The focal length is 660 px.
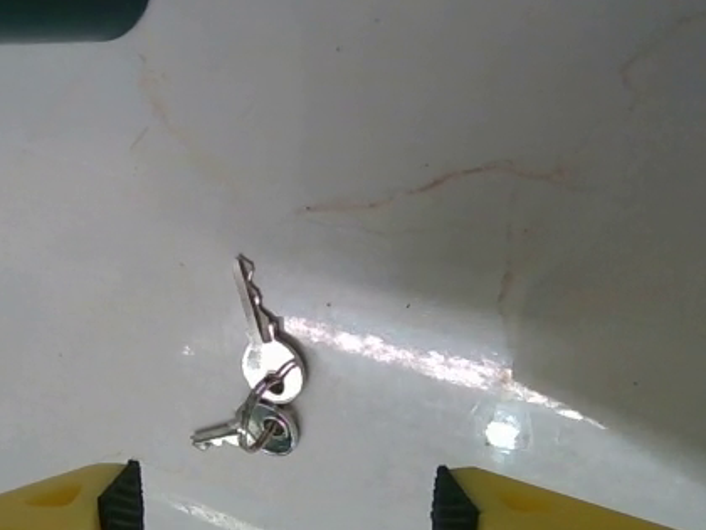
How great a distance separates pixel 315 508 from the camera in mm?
140

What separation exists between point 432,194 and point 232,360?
0.057 metres

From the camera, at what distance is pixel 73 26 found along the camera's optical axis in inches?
4.32

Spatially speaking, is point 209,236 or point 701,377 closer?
point 701,377

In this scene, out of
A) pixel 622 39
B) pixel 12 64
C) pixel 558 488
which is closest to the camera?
pixel 622 39

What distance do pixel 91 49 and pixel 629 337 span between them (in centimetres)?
11.2

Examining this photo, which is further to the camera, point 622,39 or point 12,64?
point 12,64

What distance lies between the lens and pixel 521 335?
0.360 feet

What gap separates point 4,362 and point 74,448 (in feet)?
0.103

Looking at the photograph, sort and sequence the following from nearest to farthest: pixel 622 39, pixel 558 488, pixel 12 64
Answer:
pixel 622 39 < pixel 558 488 < pixel 12 64

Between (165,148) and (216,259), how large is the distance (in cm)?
2.4

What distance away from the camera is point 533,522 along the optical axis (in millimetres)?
77

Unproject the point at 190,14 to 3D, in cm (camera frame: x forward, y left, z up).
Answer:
(11.7, 3.0, 4.6)

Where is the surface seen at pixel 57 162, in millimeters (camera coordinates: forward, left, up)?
(142, 67, 23)

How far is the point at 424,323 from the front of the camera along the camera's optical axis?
0.116 m

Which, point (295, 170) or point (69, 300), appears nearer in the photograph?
point (295, 170)

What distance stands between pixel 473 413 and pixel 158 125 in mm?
80

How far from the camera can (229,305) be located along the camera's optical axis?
0.437 feet

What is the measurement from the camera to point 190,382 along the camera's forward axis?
14.4 cm

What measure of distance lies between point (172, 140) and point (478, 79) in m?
0.061

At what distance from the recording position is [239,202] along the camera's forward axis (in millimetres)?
125

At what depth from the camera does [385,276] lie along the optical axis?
0.383 feet

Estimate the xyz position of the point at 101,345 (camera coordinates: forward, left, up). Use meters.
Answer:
(0.154, 0.061, -0.020)
